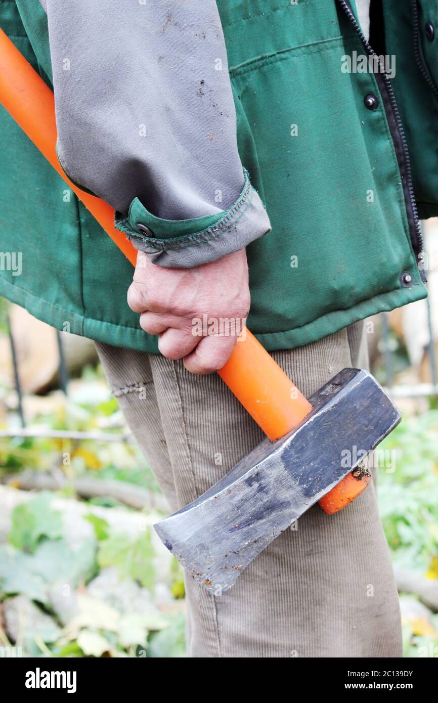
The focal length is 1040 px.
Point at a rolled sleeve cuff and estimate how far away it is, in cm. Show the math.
Location: (196, 231)
Opposite edges: (128, 238), (268, 221)
Apparent span = √((268 − 128)² + (238 − 221)²) = 141 px
Real span ≈ 10.3 cm
Distance = focal length × real span ÷ apparent span = 1040 × 10.3 ÷ 141 = 76.0 cm
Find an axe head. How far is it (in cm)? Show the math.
Location: (278, 480)
Opposite edges: (183, 567), (382, 389)
Apparent span = √((382 − 183)² + (567 − 389)²) = 267 px
Real span ≈ 20.7 cm
Distance = focal length × real span ÷ apparent span = 1040 × 20.7 ÷ 267 = 80.6 cm
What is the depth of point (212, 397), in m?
0.855
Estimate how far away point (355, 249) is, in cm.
85.7
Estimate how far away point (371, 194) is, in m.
0.858
